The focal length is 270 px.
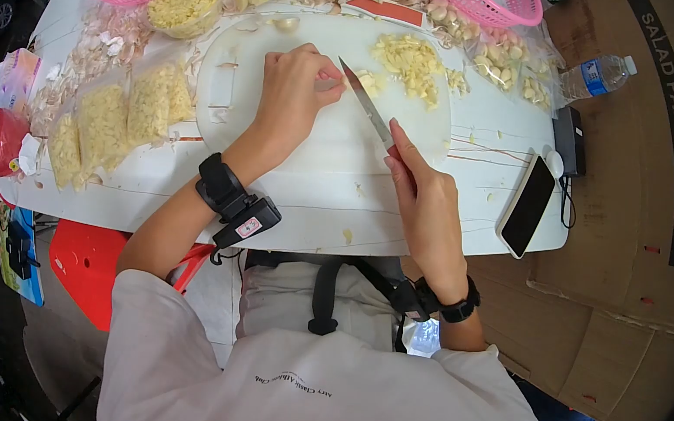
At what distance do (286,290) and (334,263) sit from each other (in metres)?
0.085

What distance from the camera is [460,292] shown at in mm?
244

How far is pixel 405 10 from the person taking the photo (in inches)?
11.38

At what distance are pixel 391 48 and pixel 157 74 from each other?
0.288 metres

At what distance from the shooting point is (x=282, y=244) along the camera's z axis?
298mm

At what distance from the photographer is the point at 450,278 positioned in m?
0.236

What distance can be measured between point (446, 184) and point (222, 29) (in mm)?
325

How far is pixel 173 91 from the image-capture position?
0.239m

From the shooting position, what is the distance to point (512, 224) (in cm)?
34.0

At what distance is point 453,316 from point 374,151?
21.0cm

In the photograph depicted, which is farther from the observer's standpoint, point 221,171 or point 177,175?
point 177,175

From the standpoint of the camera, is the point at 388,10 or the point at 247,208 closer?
the point at 247,208

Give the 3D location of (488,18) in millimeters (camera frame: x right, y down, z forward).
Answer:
(241, -292, 284)

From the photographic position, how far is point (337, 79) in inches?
11.10

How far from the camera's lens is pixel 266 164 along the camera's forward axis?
236mm

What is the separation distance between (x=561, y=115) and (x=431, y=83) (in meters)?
0.314

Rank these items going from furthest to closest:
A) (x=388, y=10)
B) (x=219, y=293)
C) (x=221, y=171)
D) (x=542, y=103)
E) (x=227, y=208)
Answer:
(x=219, y=293)
(x=542, y=103)
(x=388, y=10)
(x=227, y=208)
(x=221, y=171)

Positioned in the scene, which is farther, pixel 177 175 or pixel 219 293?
pixel 219 293

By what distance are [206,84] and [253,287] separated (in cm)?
31.6

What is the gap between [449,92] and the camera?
12.64 inches

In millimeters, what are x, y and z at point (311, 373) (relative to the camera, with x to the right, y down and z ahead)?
(-23, 163, 230)

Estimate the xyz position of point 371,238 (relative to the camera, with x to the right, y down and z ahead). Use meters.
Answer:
(0.040, 0.033, 0.307)

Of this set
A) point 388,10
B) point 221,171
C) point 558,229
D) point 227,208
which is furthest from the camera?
point 558,229
